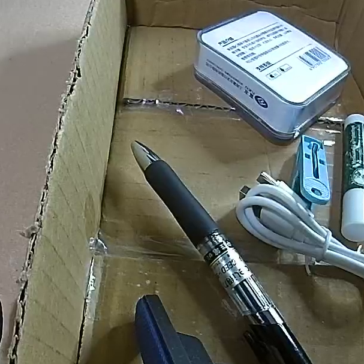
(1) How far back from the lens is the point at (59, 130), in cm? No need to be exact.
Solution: 10 centimetres
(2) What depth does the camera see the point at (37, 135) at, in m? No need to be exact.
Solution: 0.17 metres
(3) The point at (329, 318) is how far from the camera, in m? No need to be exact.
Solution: 0.14 metres
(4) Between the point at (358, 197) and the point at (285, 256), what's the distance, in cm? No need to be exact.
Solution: 5 centimetres
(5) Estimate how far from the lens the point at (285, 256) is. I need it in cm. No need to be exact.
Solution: 15 centimetres
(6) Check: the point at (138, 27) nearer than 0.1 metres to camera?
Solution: no
